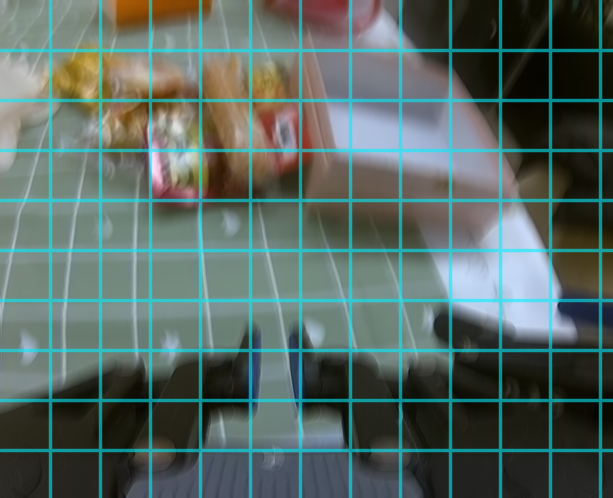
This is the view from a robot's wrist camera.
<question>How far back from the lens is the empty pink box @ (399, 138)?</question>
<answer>approximately 17 inches</answer>
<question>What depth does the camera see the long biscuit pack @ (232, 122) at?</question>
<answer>approximately 12 inches</answer>
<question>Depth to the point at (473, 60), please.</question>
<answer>approximately 79 inches</answer>
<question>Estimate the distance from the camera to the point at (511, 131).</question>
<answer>approximately 85 inches</answer>
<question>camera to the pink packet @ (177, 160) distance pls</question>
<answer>approximately 12 inches</answer>
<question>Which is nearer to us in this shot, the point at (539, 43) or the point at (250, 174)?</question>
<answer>the point at (250, 174)</answer>
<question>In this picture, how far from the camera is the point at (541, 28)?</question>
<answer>approximately 69 inches</answer>
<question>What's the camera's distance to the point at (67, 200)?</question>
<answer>approximately 11 inches</answer>
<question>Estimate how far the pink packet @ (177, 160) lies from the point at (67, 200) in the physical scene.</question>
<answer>approximately 4 inches</answer>
